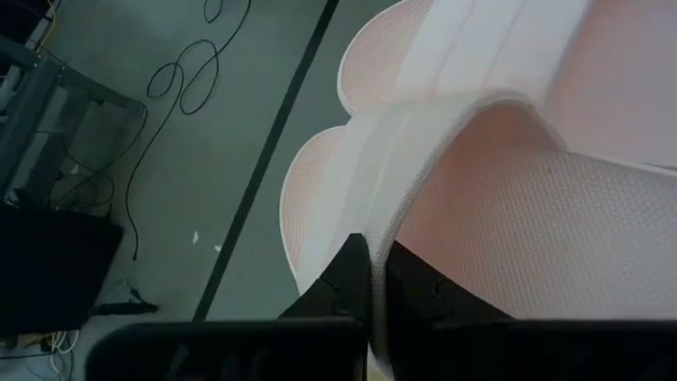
Input: Camera distance of the surface at 94,183? Reply in plain English.
Output: The distance from the camera to the surface at 94,183 is 2.3 m.
Input: For this image, determine the depth of the surface at 198,149. Reply in plain English.
Output: The distance from the camera to the surface at 198,149 is 1.9 m.
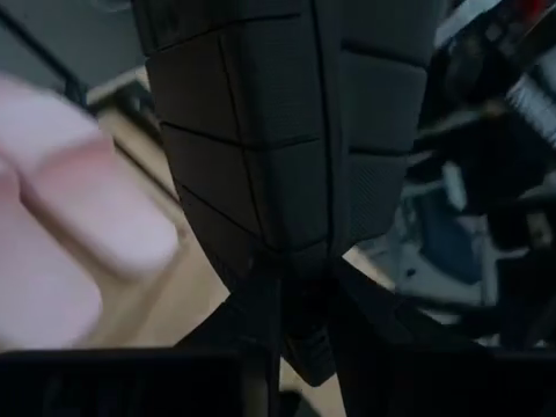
Input: Camera distance of the surface at 333,258? Reply in plain English.
Output: The distance from the camera to the surface at 333,258 is 0.1 m.
Input: For this image, determine the depth of the surface at 123,301. Reply in plain English.
Output: The distance from the camera to the surface at 123,301 is 0.5 m.
